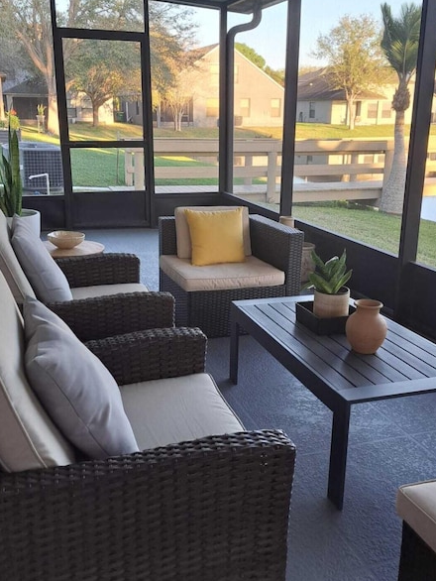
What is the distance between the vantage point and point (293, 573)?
1.70 m

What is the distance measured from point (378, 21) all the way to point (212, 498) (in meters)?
5.22

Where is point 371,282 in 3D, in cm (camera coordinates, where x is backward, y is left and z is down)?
(-404, -114, -7)

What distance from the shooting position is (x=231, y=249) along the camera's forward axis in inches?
141

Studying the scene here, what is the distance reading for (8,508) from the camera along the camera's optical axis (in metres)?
1.12

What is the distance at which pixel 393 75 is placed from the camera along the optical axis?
15.9ft

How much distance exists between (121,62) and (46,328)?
5.44 meters

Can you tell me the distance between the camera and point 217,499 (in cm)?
128

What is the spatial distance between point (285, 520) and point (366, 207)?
467cm

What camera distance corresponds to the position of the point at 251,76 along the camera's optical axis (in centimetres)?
625

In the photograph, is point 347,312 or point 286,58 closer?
point 347,312

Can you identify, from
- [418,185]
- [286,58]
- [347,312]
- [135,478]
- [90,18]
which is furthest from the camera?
[90,18]

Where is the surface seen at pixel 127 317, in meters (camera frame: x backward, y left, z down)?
(-2.21, 0.37, 0.11)

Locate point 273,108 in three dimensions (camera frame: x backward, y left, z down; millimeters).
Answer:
(-5854, -613, -1991)

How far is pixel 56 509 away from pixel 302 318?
1.57 m

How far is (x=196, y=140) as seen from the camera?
660 cm

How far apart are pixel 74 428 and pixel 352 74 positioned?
16.9 feet

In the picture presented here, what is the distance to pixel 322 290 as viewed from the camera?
240cm

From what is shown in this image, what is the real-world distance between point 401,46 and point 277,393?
3683 mm

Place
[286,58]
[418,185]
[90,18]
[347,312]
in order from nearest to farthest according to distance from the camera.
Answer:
[347,312] < [418,185] < [286,58] < [90,18]

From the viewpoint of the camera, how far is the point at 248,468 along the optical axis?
1.28 m

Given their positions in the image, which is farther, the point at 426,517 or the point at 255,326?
the point at 255,326

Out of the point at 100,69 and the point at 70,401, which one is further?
the point at 100,69
